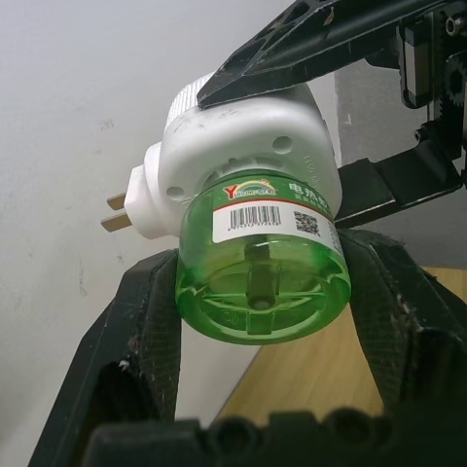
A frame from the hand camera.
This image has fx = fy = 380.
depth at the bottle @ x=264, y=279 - 0.085 metres.
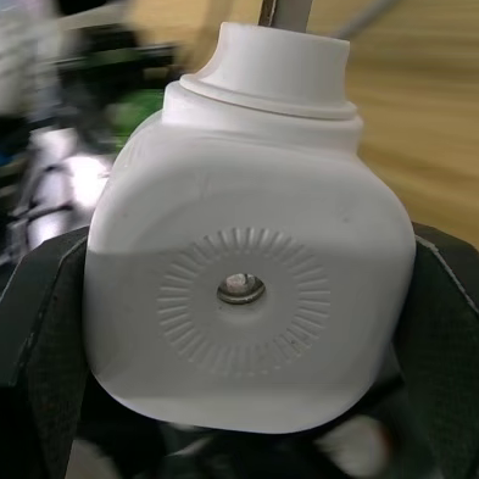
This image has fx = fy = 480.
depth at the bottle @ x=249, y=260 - 0.079 metres.
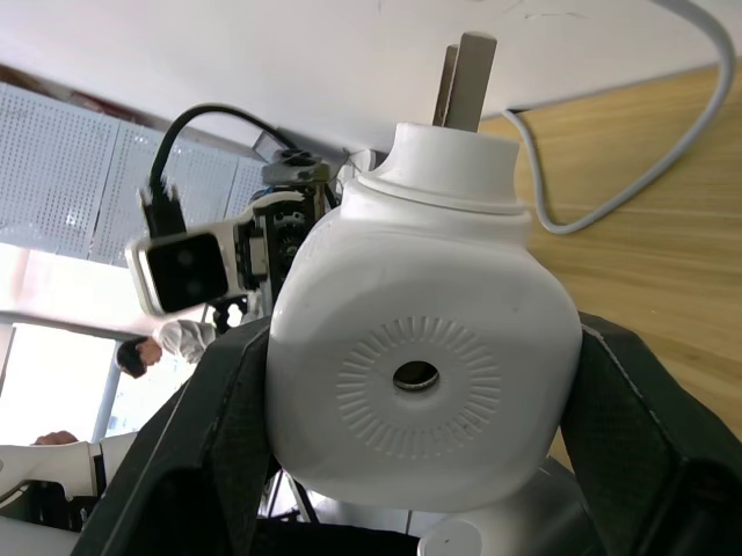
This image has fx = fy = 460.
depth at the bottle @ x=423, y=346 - 0.080 metres.
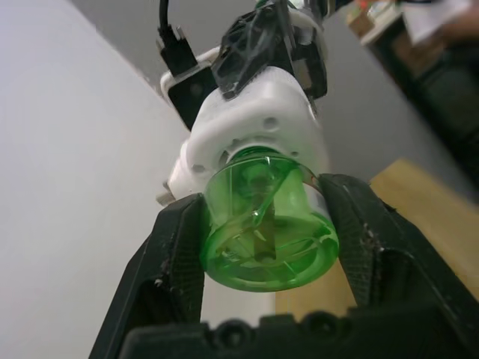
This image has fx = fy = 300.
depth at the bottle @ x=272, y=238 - 0.085 metres.
